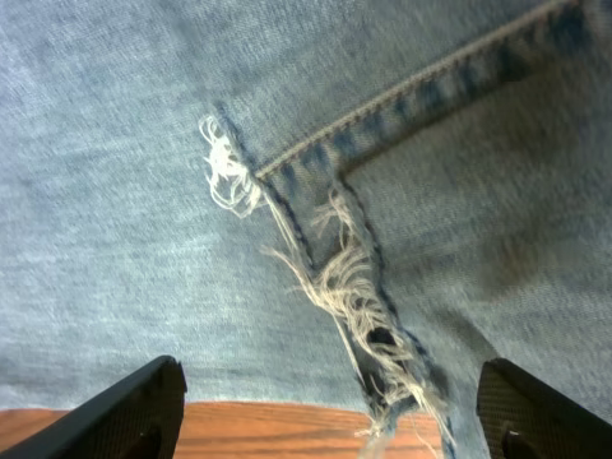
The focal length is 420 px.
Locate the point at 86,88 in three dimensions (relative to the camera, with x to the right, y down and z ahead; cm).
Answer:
(-8.2, -5.3, 16.0)

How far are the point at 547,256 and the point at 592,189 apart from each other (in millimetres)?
24

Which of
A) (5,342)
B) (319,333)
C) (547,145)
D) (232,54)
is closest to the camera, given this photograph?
(547,145)

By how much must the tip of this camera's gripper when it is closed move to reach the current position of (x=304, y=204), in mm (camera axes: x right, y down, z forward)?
(-6, -43, 51)

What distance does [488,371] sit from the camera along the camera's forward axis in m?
0.089

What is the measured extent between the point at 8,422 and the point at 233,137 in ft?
0.971

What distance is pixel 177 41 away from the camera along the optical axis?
139 mm

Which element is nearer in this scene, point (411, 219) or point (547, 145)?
point (547, 145)

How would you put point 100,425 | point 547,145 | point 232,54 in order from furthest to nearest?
point 232,54, point 547,145, point 100,425

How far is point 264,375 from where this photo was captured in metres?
0.194

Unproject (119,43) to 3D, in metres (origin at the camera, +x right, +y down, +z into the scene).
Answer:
(-0.065, -0.065, 0.147)

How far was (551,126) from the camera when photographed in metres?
0.111

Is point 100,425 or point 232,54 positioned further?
point 232,54

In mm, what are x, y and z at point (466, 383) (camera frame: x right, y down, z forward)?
(60, 58, 152)

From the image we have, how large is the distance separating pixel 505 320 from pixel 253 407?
0.131 meters

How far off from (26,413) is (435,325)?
0.290 m

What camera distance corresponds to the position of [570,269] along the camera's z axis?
12.5 cm

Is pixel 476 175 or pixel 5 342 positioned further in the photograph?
pixel 5 342

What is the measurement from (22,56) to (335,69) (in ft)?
0.409

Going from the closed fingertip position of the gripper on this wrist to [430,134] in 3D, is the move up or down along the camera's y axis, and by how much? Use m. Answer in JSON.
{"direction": "up", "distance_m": 0.063}

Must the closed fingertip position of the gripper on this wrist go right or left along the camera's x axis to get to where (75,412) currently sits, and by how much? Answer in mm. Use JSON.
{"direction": "left", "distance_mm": 42}

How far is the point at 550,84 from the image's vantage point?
107 mm

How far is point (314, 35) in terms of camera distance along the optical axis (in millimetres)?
124

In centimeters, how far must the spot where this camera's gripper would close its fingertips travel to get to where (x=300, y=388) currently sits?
10.3

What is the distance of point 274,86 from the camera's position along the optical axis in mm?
135

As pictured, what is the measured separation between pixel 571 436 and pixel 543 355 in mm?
92

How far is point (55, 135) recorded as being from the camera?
6.86 inches
